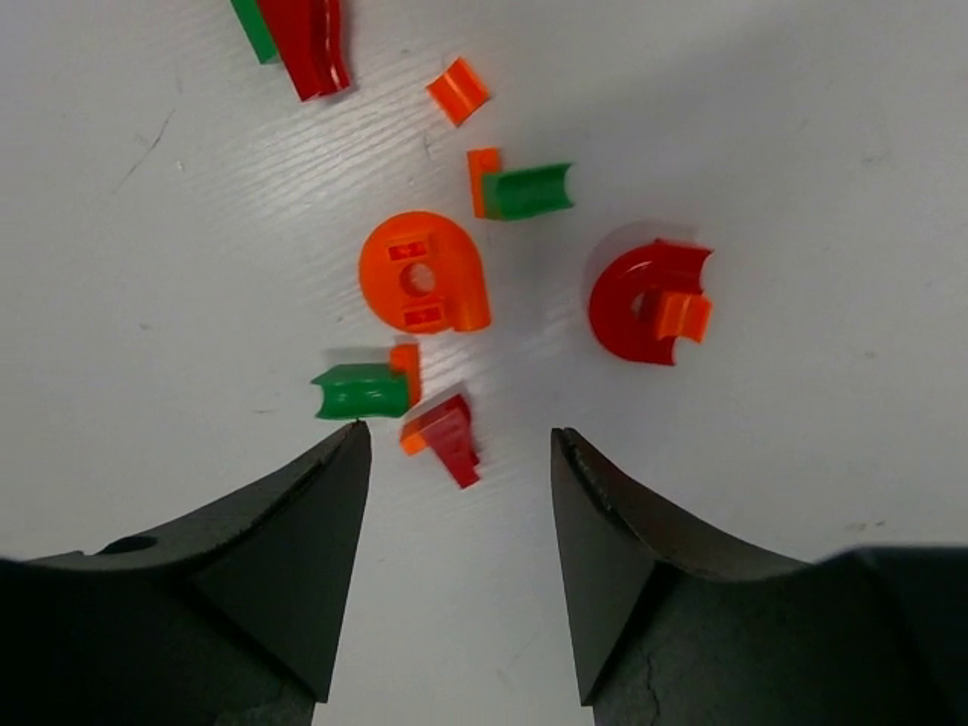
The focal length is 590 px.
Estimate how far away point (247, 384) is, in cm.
24.4
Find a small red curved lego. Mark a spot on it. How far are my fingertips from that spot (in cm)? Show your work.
Where the fingertips would meet: pixel (458, 437), depth ≈ 14.9 cm
Small red curved lego: pixel (651, 303), depth ≈ 21.7 cm
Ahead = object depth - fingertip depth = 21.7 - 14.9 = 6.8 cm
Right of the fingertips ≈ 6.8 cm
Down from the fingertips ≈ -4.1 cm
Straight-line distance = √(ahead² + right² + down²) = √(6.8² + 6.8² + (-4.1)²) = 10.5 cm
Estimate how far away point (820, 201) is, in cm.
21.9
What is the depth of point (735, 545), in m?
0.08
